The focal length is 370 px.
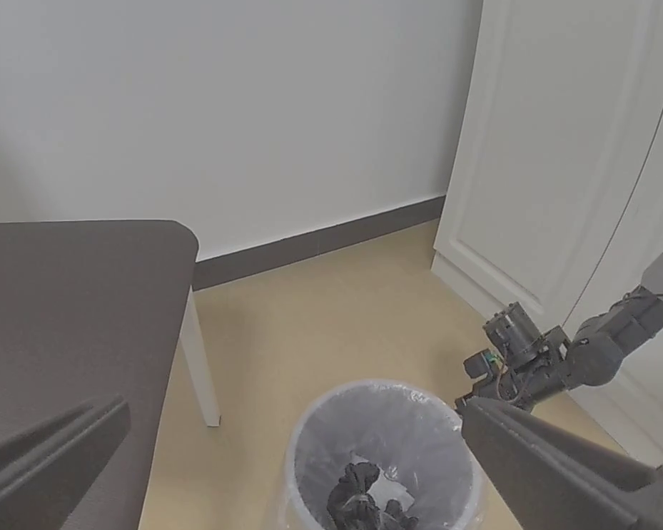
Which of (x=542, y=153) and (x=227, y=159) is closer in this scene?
(x=542, y=153)

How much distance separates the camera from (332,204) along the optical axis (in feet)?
3.29

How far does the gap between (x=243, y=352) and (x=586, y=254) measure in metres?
0.73

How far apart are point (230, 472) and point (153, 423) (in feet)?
1.45

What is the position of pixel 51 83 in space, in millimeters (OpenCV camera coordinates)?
(-490, -311, 486)

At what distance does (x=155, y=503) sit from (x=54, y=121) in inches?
27.50

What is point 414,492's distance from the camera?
0.46 m

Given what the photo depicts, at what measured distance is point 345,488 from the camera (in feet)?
1.36

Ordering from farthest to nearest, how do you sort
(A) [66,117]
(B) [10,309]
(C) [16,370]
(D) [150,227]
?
(A) [66,117]
(D) [150,227]
(B) [10,309]
(C) [16,370]

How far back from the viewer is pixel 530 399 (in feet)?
1.41

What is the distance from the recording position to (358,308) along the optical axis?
939mm

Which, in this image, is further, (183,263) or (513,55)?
(513,55)

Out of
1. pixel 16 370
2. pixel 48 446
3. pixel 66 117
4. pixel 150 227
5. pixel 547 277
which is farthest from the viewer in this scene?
pixel 547 277

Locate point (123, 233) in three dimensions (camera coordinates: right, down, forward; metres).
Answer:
(-0.230, -0.031, 0.368)

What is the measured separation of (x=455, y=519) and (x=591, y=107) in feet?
2.14

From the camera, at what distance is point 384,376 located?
781 millimetres

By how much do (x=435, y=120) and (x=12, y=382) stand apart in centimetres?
109.8

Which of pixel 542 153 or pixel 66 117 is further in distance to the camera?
pixel 542 153

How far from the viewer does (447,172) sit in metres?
1.18

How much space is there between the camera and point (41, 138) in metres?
0.53

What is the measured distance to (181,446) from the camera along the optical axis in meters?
0.61

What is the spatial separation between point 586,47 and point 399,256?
0.75 m

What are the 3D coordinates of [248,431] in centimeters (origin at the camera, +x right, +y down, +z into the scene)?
(-15.0, 31.6, 65.4)
